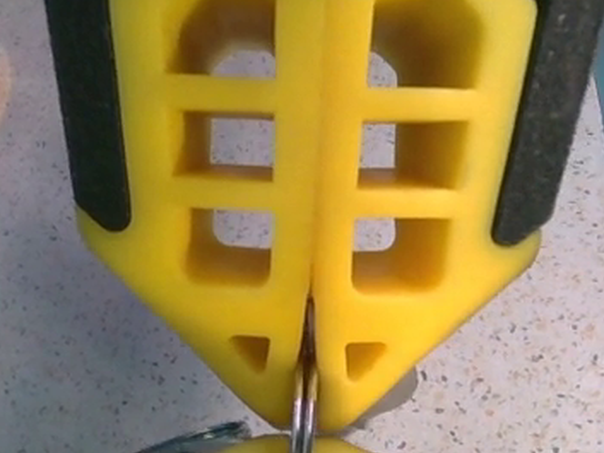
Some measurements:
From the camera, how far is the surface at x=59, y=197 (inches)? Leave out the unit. 17
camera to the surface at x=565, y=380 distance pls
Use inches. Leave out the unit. 11
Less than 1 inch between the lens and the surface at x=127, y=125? No.
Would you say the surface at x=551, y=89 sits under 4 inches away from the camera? Yes.
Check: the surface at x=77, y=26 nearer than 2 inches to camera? No.
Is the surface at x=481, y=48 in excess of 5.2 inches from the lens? No.
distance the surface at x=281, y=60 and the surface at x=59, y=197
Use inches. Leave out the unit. 15
